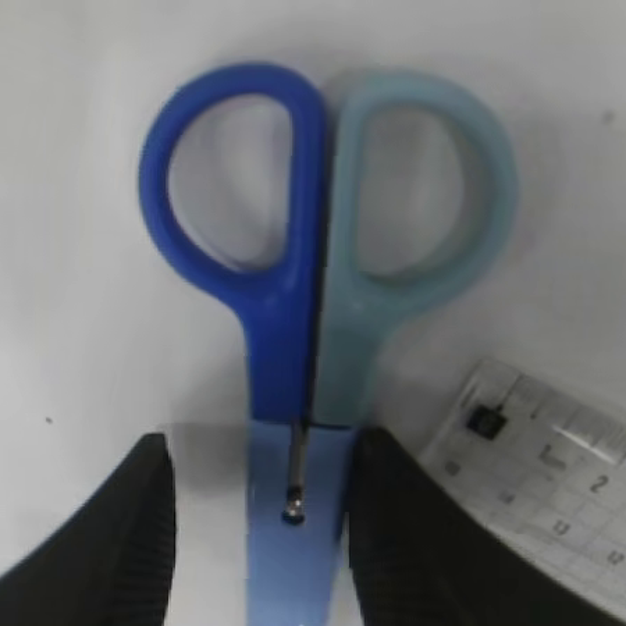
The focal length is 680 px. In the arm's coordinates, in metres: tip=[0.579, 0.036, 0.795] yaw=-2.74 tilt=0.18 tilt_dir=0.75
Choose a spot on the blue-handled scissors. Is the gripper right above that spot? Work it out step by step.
Blue-handled scissors: pixel (305, 348)
Going straight down, the gripper lands at: (259, 451)
Gap right in the picture ≈ 0.008 m
Gap up in the picture ≈ 0.024 m
Picture right, in the arm's axes = (cos(yaw), sin(yaw)) = (cos(-2.74), sin(-2.74)) = (-0.920, -0.391)
Picture up, in the arm's axes = (-sin(yaw), cos(yaw)) = (0.391, -0.920)
Move = gap right × picture right + gap up × picture up = 0.008 × (-0.920, -0.391) + 0.024 × (0.391, -0.920) = (0.002, -0.025) m
Goal = tip + move = (0.579, 0.036) + (0.002, -0.025) = (0.581, 0.011) m
Length of the move = √(0.002² + (-0.025)²) = 0.025 m
Lined up (within 0.02 m)? 0.025 ≥ 0.02, so no
